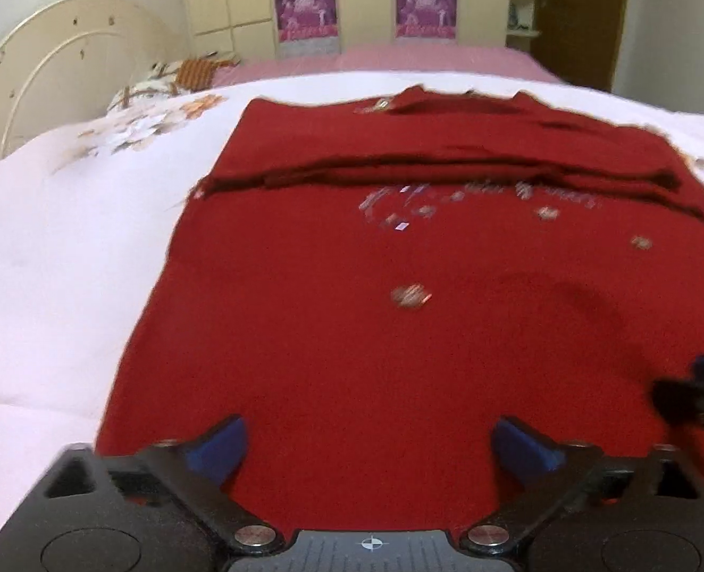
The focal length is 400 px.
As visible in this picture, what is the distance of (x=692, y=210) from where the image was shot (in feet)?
0.762

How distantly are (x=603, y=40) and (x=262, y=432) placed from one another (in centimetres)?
365.9

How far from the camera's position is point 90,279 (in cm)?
22.0

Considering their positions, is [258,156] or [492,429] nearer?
[492,429]

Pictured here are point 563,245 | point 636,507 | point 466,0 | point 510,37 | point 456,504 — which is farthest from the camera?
point 510,37

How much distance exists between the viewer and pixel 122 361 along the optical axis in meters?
0.154

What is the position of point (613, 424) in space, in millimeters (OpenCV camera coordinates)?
(101, 51, 122)

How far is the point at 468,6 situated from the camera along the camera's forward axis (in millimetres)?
1997

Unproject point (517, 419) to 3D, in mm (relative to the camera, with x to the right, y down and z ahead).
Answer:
(55, 44, 119)

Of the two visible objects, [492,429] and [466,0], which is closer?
[492,429]

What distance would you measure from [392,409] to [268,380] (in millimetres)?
49

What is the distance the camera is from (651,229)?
8.45 inches

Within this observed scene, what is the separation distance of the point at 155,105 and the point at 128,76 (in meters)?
1.454

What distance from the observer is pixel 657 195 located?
0.238m

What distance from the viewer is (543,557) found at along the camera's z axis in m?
0.048

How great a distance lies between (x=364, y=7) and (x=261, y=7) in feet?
2.073

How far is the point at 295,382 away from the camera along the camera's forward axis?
14.9cm

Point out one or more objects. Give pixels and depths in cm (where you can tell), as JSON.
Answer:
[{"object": "dark red sweater", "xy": [424, 287], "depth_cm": 18.2}, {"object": "white floral bedspread", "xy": [52, 255], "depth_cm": 24.6}, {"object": "cream headboard", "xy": [52, 64]}, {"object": "pink sheet", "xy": [424, 58], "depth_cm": 147.1}]
